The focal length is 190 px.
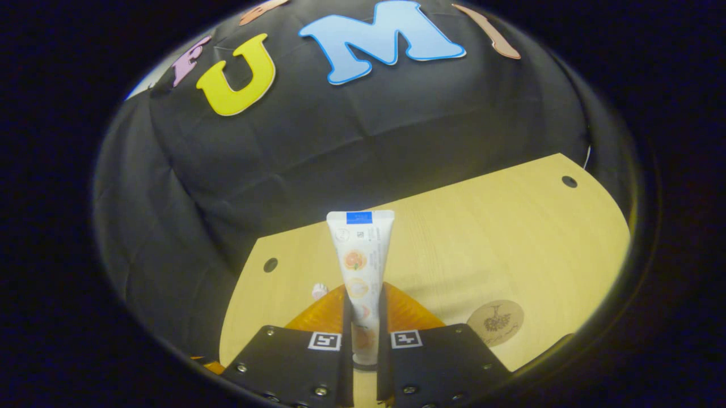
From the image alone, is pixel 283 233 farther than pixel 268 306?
Yes

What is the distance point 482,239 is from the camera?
28.7cm

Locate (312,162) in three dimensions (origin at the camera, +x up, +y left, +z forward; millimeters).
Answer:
(191, 128, 499)

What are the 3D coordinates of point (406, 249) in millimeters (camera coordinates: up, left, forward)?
(-62, -96, 357)

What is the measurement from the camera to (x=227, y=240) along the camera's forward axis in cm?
84.2

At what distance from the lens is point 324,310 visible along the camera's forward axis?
104 millimetres

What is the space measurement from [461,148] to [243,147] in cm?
64.7

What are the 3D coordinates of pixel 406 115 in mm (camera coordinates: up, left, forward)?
(286, -117, 368)

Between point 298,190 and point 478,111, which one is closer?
point 478,111

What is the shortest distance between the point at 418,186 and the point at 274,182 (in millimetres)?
452

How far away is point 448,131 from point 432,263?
1.160 ft

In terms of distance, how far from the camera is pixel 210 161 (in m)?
0.515

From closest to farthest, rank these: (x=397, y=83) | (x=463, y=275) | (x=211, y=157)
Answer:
(x=463, y=275) → (x=397, y=83) → (x=211, y=157)

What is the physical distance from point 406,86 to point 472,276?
46.3 centimetres

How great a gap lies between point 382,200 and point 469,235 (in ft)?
0.955

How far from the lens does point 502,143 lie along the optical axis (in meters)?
0.356

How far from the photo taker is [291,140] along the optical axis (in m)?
0.459

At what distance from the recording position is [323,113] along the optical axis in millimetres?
398

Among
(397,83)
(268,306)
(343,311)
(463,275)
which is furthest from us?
(268,306)

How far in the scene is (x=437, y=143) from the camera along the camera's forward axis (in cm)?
39.9

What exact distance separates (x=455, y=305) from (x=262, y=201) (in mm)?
675

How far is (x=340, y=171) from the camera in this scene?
505 millimetres

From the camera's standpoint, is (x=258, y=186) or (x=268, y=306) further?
(x=258, y=186)
